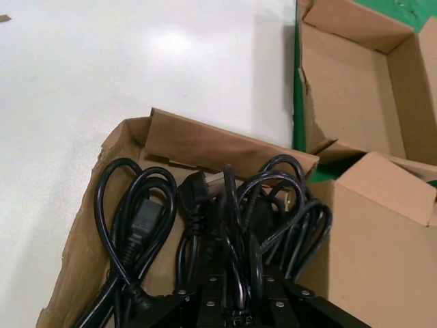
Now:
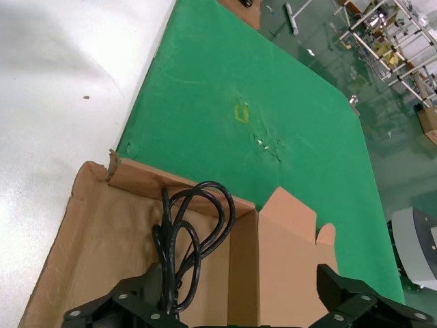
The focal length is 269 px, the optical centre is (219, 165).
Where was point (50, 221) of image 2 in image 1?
[275, 44]
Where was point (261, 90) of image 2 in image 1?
out of view
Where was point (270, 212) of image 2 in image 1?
[425, 36]
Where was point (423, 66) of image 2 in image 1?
out of view
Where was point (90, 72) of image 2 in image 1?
out of view
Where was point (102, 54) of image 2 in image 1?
out of view
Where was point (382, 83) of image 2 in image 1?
out of view
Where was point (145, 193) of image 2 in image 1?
[326, 28]
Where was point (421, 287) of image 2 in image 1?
out of view
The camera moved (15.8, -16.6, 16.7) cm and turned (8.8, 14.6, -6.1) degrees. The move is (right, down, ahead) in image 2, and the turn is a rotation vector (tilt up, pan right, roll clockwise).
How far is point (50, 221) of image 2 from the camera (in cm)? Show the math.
In image 1: (275, 44)
Lens distortion: small
Without the rotation = (275, 44) rotated by (-8.8, -14.6, 6.1) degrees = (214, 96)
Parallax in x = 214 - 50 = 164 px
Pixels from centre = 214 - 219 = -5 px
Depth = (focal length * move right - pixels from centre * move ahead) / parallax = (269 * 15.8 - (-5) * 16.7) / 164 = (4250.2 - (-83.5)) / 164 = 4333.7 / 164 = 26.4 cm
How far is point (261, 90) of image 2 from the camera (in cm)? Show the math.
In image 1: out of view, so can't triangulate
Depth by eye ~ 55.0 cm
